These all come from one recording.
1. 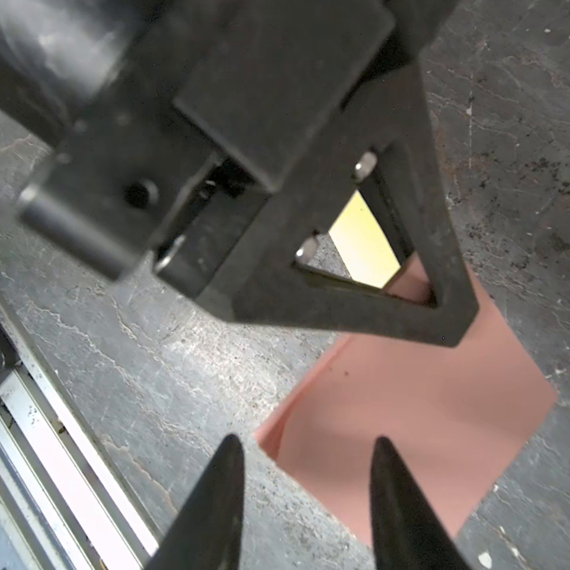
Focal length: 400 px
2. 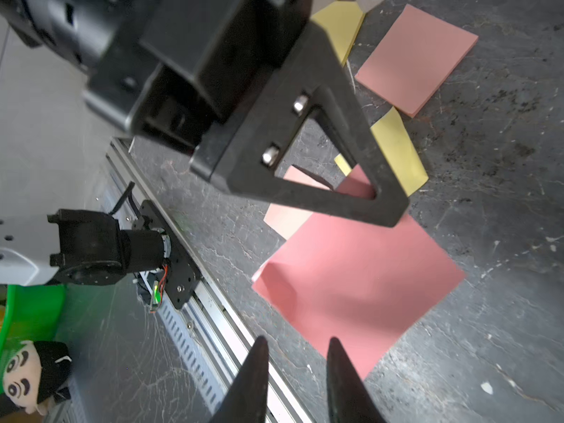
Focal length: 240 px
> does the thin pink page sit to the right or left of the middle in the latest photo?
Right.
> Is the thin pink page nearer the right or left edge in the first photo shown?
Right.
